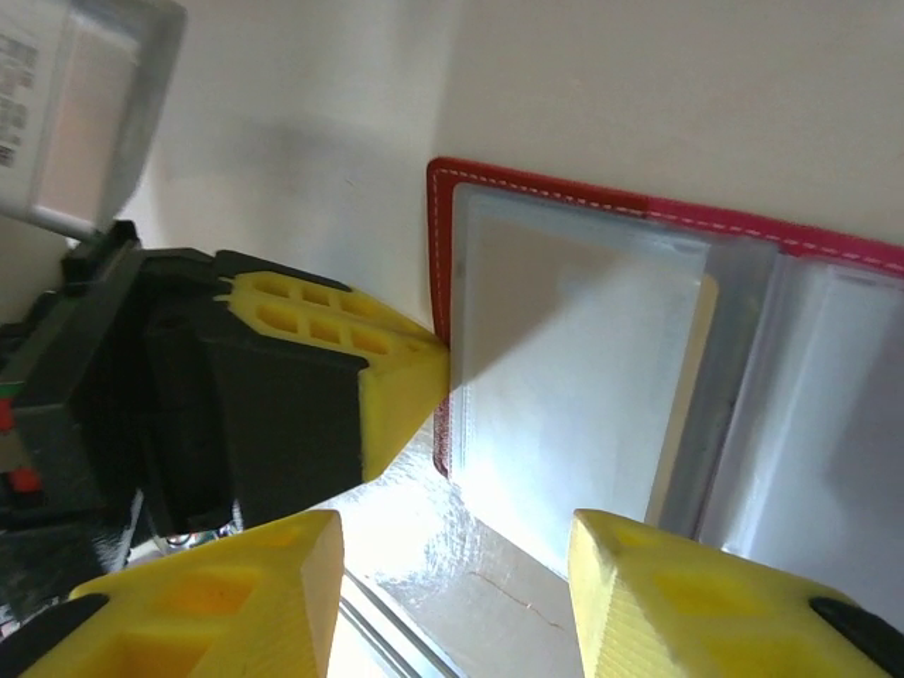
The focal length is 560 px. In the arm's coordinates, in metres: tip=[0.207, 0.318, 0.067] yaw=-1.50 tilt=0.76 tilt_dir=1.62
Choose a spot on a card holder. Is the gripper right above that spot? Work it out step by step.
Card holder: pixel (682, 367)
Where the gripper would land: (596, 428)
Offset right in the image ≈ 0.016 m
Offset up in the image ≈ 0.022 m
Image right, in the arm's axes = (cos(yaw), sin(yaw)) = (cos(-1.50), sin(-1.50)) = (0.071, -0.997)
Image up, in the arm's axes = (-sin(yaw), cos(yaw)) = (0.997, 0.071)
Move = offset right × image right + offset up × image up = 0.016 × (0.071, -0.997) + 0.022 × (0.997, 0.071) = (0.023, -0.014) m
Goal = tip + move = (0.207, 0.318) + (0.023, -0.014) = (0.230, 0.304) m
Length of the move = √(0.023² + (-0.014)²) = 0.027 m
Lined up (within 0.02 m)? 0.027 ≥ 0.02, so no
